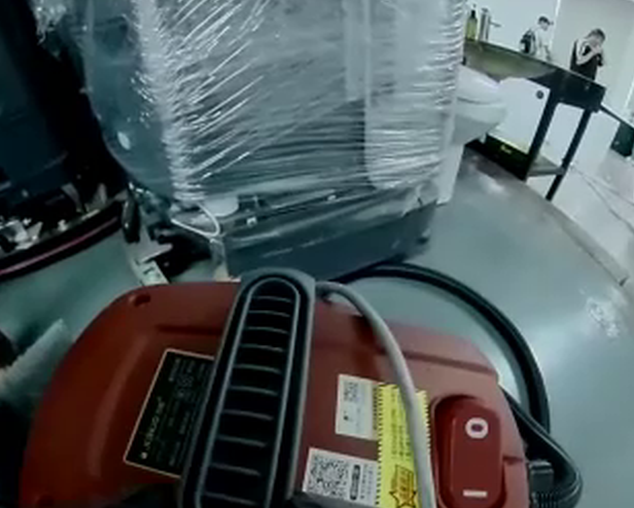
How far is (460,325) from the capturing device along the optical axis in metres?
0.747

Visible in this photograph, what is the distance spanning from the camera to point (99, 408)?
10.0cm

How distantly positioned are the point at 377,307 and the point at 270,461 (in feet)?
2.277

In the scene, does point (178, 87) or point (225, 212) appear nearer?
point (178, 87)

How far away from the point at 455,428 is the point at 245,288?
0.111 meters

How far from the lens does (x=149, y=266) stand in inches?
25.46

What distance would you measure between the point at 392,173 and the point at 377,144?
8.0 centimetres

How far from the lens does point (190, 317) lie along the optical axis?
0.145 m

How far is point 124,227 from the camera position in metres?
0.712

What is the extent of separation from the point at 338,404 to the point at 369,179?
53.5 cm

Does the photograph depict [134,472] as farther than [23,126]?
No

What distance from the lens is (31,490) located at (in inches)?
2.70

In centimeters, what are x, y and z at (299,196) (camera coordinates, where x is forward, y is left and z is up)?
(55.3, 2.8, 9.9)

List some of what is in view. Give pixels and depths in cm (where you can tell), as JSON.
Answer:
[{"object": "red switch", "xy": [472, 451], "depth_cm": 11.8}, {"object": "black hose", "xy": [532, 367]}]

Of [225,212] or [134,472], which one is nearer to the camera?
[134,472]

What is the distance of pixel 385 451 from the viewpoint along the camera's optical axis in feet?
0.377

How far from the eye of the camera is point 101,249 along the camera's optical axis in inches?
32.33

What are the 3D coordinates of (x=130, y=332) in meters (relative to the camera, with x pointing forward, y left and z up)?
(0.134, 0.093, -0.036)
